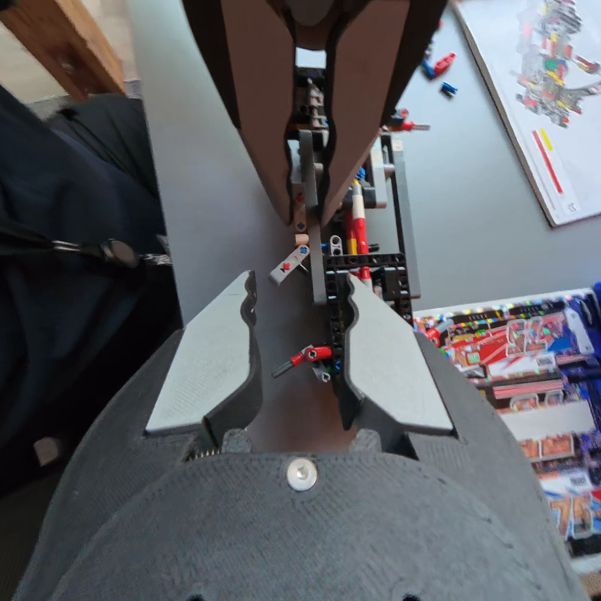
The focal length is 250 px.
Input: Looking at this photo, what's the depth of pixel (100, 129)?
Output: 35.0 centimetres
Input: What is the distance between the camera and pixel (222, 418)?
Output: 6.5 centimetres
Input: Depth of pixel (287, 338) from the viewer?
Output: 20.5 centimetres
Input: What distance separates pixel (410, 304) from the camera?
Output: 16.1 centimetres
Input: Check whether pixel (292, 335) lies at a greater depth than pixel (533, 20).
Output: No
